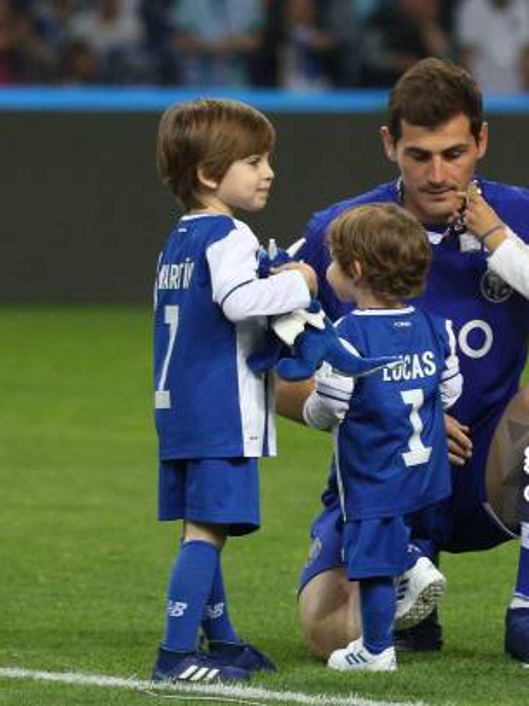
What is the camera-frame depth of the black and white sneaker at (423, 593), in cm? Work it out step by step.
Opposite edges: (443, 575), (394, 626)
Real span across the view ≈ 20.3 cm
Span in pixels = √((443 − 394)² + (626 − 575)²) = 71 px
Focal length ≈ 4670 px
Depth = focal length × real span ÷ span in pixels = 4670 × 20.3 ÷ 71 = 1335.2 cm
